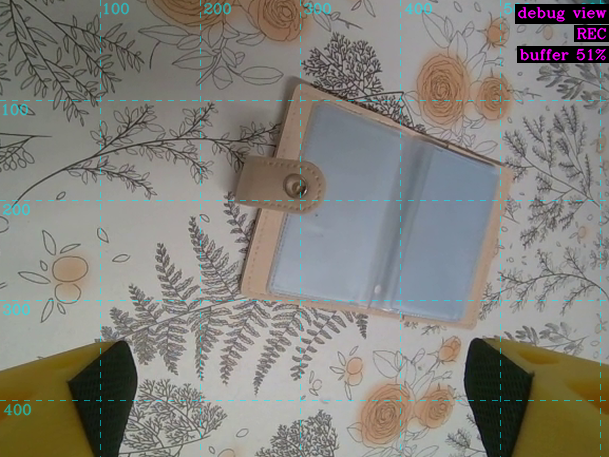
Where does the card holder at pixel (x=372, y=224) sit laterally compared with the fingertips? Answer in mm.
40 mm to the right
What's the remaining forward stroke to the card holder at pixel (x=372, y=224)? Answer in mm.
120 mm
